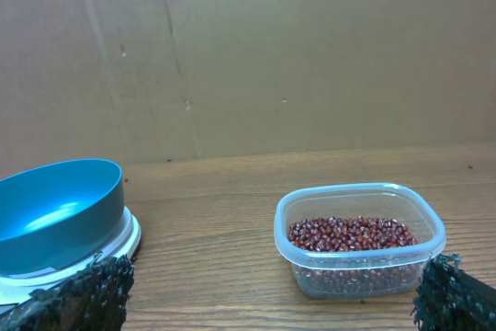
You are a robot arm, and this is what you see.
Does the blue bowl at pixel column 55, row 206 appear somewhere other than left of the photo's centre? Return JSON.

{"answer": "no"}

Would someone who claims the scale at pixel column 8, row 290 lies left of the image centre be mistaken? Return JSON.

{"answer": "no"}

